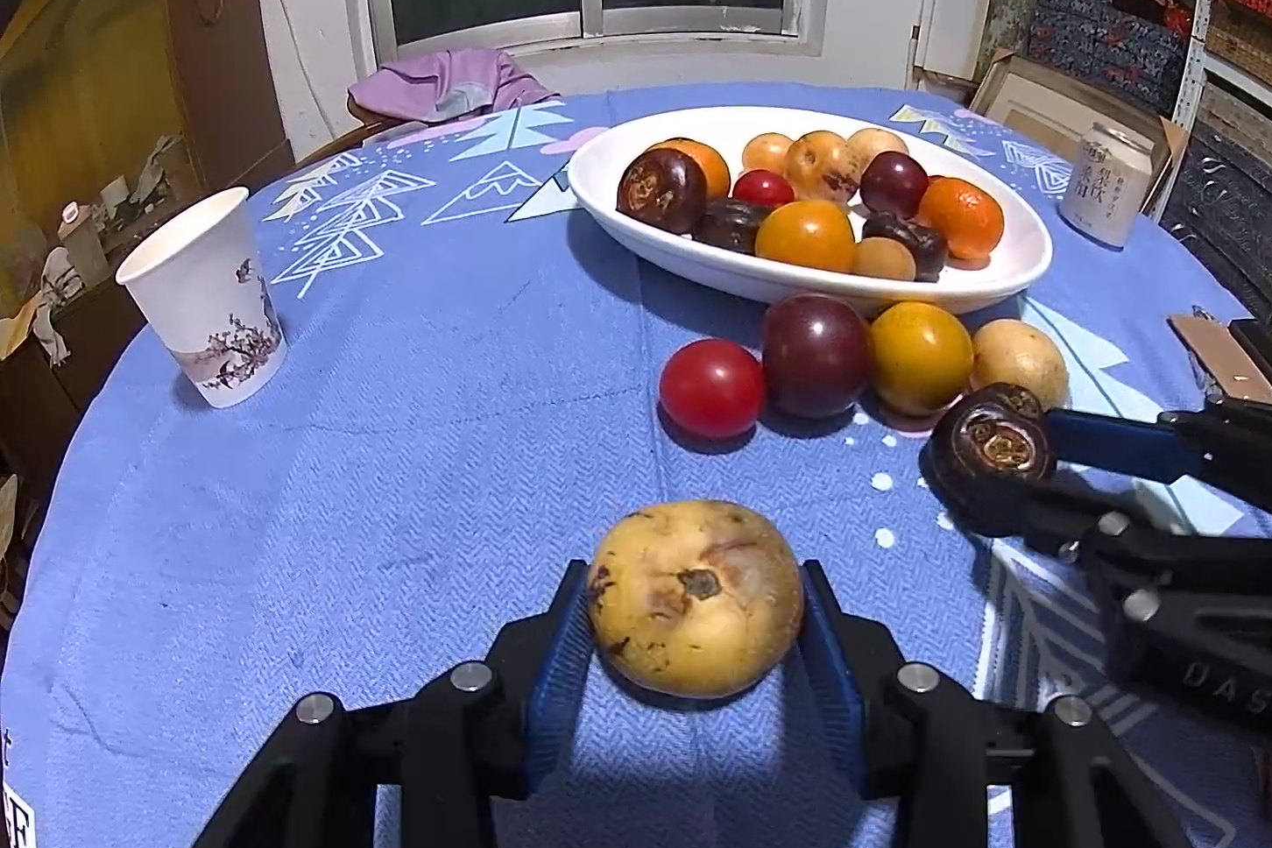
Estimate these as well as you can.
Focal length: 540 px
the blemished yellow fruit at (693, 594) measured width: 44 millimetres
the red tomato at (712, 381) grip opening: 30 millimetres
distance the blemished yellow fruit at (693, 594) to the pale round fruit at (1009, 349): 144 millimetres
the pale round fruit at (1009, 349) camera range: 165 millimetres
closer one (the dark brown fruit at (664, 183), the red tomato at (712, 381)): the red tomato
